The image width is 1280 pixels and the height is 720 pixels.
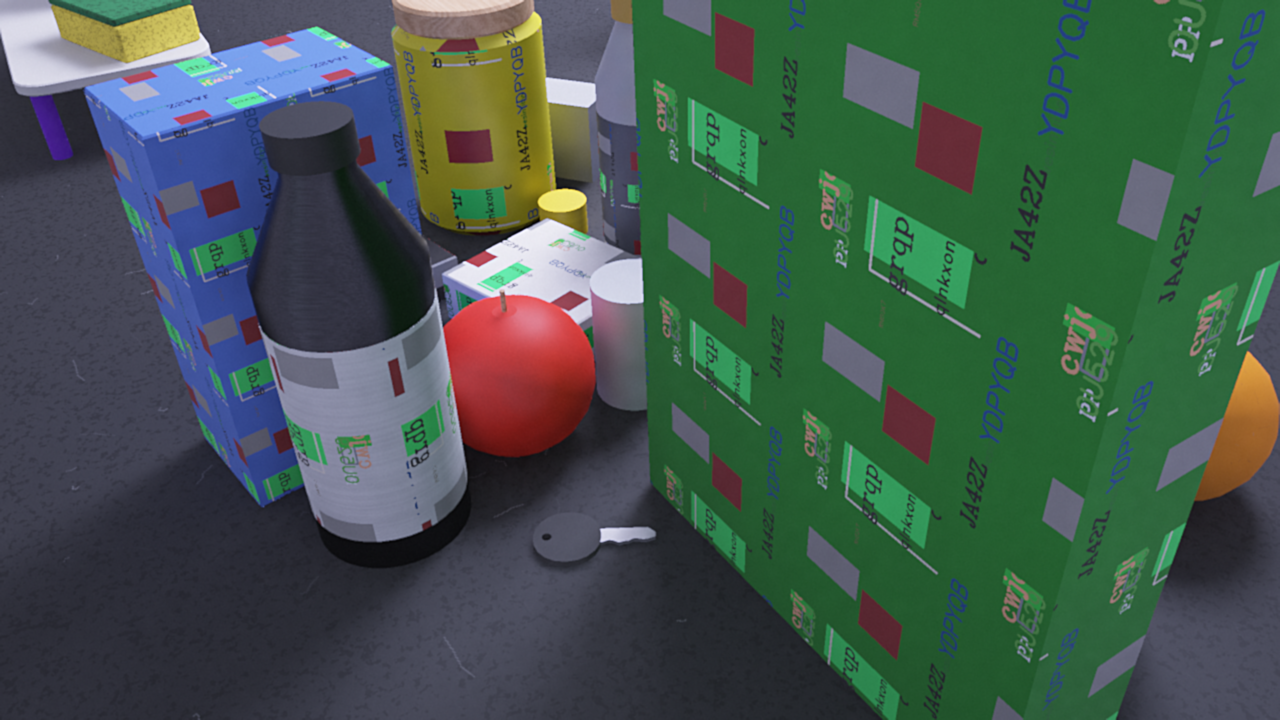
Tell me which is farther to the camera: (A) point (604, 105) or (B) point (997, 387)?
(A) point (604, 105)

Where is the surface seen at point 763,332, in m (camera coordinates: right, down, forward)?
(0.039, -0.009, 0.345)

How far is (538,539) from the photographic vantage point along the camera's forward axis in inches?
17.14

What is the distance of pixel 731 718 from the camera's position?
0.367 meters

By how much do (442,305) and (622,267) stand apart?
0.134m

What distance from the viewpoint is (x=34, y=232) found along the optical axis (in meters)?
0.671

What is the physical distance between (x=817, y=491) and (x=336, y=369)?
0.168m

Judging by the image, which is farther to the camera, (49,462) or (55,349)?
(55,349)

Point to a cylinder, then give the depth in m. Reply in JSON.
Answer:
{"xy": [565, 209], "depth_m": 0.628}

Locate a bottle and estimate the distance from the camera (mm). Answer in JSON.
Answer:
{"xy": [356, 347], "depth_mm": 369}

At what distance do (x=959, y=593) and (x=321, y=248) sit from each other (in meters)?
0.226

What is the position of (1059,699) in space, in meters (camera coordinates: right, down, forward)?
(0.119, 0.096, 0.307)

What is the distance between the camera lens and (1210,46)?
0.617 feet

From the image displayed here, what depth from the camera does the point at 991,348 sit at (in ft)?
0.851

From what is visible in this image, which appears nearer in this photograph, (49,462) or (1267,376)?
(1267,376)

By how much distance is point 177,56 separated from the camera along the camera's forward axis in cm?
74.5

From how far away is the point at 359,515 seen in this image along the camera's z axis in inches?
16.24

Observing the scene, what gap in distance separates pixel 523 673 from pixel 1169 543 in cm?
21.6

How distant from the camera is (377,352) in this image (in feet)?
1.224
